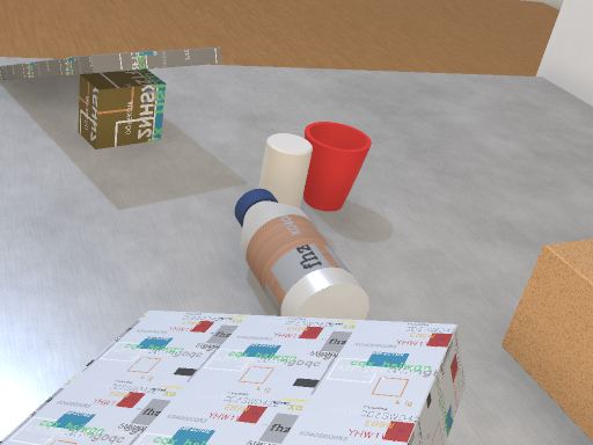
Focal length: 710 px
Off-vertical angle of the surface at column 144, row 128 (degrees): 0
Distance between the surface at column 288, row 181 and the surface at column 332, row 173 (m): 0.046
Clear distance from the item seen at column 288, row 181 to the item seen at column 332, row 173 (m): 0.011
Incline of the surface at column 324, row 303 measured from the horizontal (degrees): 90
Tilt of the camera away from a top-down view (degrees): 60
